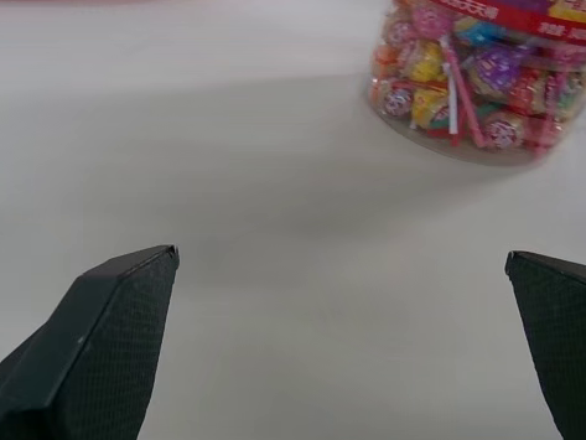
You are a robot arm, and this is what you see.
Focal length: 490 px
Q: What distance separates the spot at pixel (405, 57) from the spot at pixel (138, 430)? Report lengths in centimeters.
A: It comes to 23.2 centimeters.
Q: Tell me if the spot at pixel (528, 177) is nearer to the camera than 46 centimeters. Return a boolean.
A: True
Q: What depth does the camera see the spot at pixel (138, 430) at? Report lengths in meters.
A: The depth is 0.079 meters.
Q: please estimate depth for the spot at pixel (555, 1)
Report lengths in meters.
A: Close to 0.200 meters.
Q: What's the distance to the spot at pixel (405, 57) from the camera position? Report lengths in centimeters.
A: Its depth is about 25.8 centimeters.
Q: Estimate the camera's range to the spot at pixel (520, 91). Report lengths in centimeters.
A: That's 23.3 centimeters.
